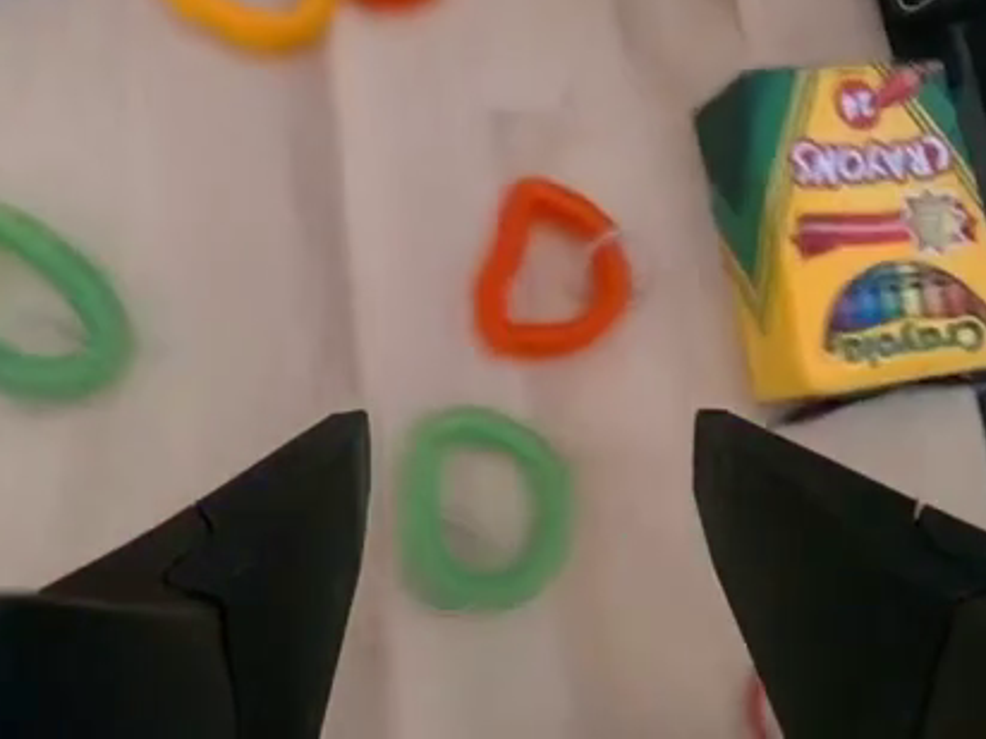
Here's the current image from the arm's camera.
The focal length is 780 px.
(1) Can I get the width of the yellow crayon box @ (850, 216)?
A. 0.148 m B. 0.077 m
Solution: B
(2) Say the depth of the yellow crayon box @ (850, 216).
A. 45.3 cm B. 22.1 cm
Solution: B
